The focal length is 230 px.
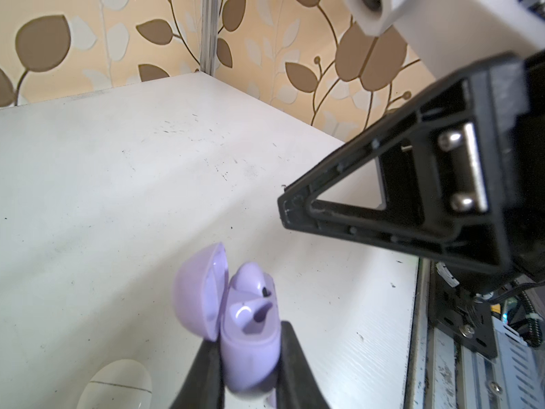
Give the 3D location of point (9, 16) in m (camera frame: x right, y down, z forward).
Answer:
(-0.445, -0.296, 0.343)

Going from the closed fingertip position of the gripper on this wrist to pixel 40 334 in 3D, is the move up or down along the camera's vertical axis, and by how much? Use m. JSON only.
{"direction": "down", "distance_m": 0.056}

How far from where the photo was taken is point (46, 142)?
1.097ft

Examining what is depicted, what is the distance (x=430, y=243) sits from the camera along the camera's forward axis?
0.101 m

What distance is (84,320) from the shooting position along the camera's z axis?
7.76 inches

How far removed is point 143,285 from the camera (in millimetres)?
232

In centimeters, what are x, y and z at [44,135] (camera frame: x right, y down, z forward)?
(-38.3, -10.9, 34.6)

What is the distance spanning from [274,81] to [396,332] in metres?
0.651

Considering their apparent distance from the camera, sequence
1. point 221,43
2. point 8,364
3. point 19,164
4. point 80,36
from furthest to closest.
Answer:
point 221,43
point 80,36
point 19,164
point 8,364

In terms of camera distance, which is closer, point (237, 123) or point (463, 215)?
point (463, 215)

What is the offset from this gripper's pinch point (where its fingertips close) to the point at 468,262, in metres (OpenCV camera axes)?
(0.084, -0.030, 0.001)

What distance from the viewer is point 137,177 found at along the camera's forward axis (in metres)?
0.335

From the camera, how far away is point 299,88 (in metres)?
0.664

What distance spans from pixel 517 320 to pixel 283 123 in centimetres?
51.9

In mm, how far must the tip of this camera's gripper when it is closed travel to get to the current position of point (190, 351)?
152

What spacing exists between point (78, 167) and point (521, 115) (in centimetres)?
44.3

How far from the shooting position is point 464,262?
0.096 meters

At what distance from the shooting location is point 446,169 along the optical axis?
0.301 ft

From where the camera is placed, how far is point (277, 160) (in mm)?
464

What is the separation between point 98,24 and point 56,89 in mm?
159

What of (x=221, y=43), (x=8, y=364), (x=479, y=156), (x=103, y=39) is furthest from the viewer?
(x=221, y=43)

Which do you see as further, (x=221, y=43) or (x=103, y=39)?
(x=221, y=43)

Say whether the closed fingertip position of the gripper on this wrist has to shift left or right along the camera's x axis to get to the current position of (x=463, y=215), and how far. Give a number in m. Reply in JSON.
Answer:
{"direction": "right", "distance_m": 0.079}

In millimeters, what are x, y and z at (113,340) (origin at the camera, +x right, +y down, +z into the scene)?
(-145, 115, 194)

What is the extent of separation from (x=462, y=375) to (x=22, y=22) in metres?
0.799

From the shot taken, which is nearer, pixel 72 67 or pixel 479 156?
pixel 479 156

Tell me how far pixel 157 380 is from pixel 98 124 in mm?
422
